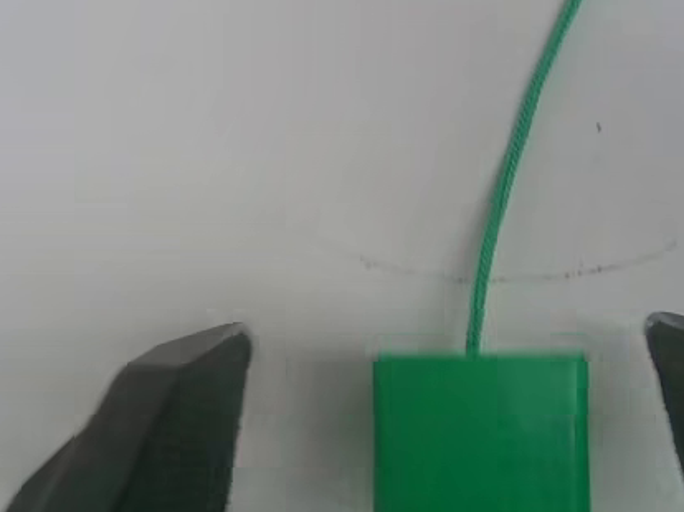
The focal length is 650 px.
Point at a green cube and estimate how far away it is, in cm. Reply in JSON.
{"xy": [481, 481], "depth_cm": 8.2}
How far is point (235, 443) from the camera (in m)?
0.091
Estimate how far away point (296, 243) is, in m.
0.110
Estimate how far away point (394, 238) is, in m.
0.110
